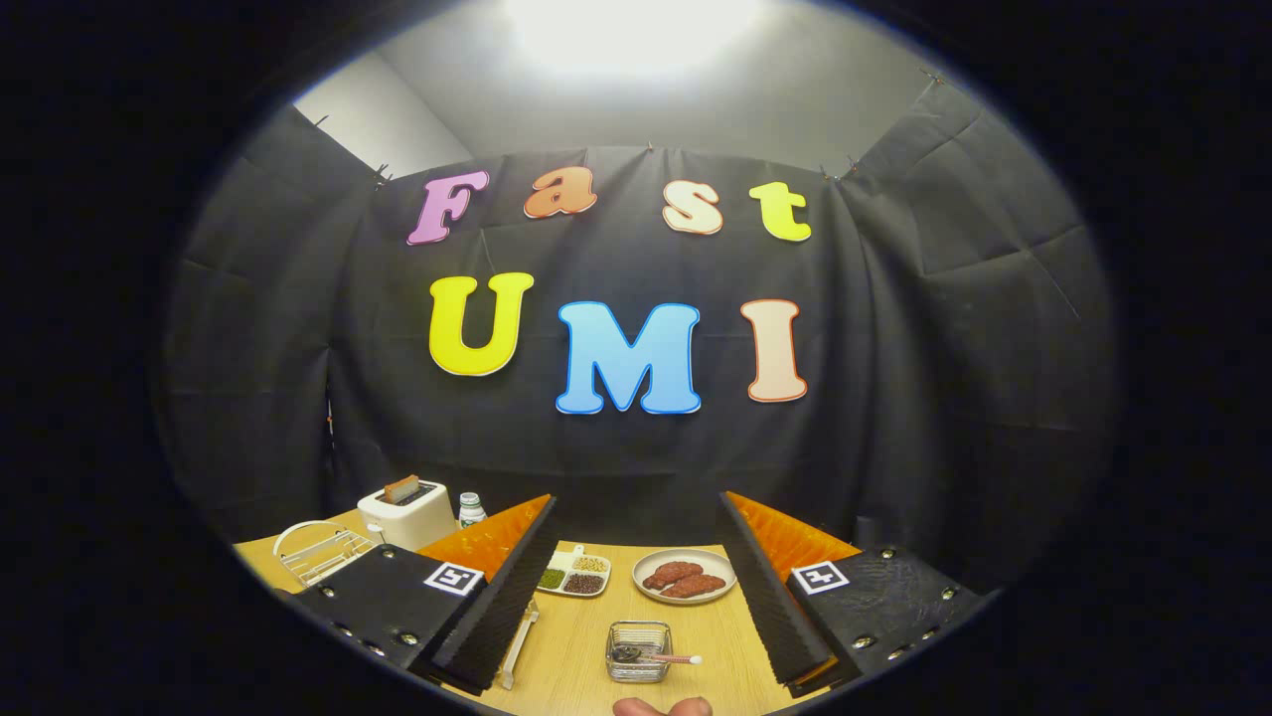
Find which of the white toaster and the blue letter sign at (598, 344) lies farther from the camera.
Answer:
The blue letter sign is farther.
